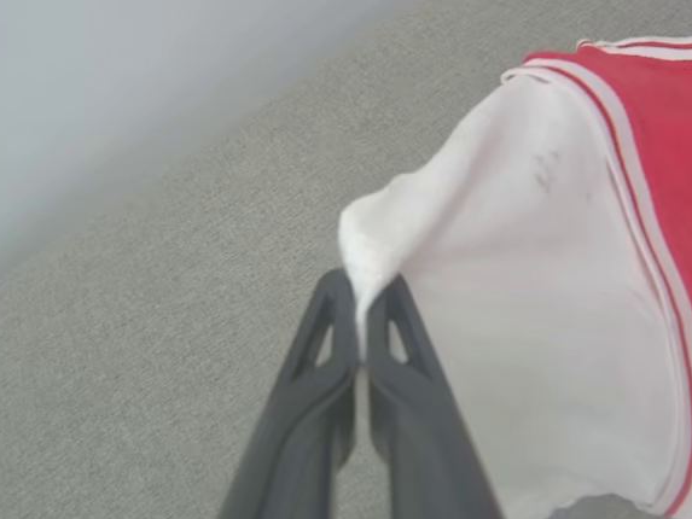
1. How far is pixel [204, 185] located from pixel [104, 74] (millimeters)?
171 millimeters.
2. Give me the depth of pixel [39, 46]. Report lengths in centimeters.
43.4 centimeters.
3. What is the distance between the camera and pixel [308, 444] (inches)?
2.7 inches.
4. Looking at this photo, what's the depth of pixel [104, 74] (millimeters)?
472 millimeters.
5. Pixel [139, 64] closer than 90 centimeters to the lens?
Yep.
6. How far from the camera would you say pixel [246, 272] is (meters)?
0.323 meters.
